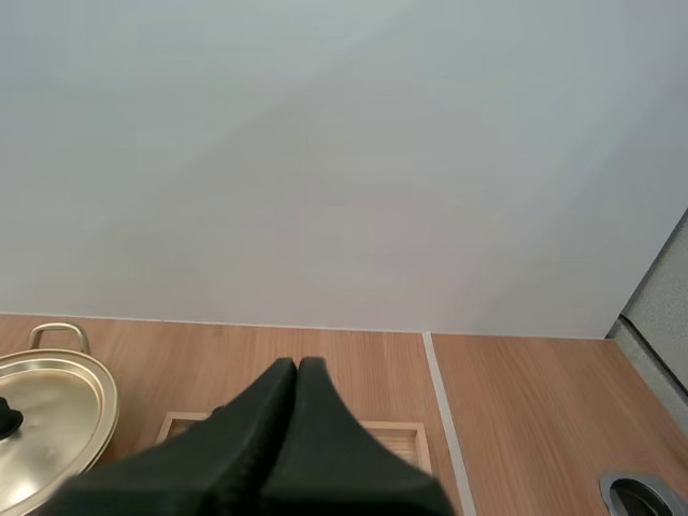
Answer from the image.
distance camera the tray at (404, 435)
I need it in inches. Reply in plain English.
The z-distance from the camera to the tray at (404, 435) is 16.7 inches.

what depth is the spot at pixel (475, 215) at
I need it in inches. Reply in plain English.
Measured from the camera, the spot at pixel (475, 215) is 18.1 inches away.

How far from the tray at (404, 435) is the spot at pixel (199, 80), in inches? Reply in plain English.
Going straight from the spot at pixel (199, 80) to the tray at (404, 435) covers 15.5 inches.

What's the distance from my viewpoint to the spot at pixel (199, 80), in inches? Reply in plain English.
Seen from the camera, the spot at pixel (199, 80) lies at a depth of 14.6 inches.

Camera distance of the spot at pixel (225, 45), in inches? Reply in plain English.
The photo places the spot at pixel (225, 45) at a depth of 14.0 inches.

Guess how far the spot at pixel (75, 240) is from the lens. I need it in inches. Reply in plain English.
The estimated depth of the spot at pixel (75, 240) from the camera is 18.5 inches.

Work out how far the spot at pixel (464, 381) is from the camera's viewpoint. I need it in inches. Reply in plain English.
The spot at pixel (464, 381) lies at roughly 19.8 inches from the camera.

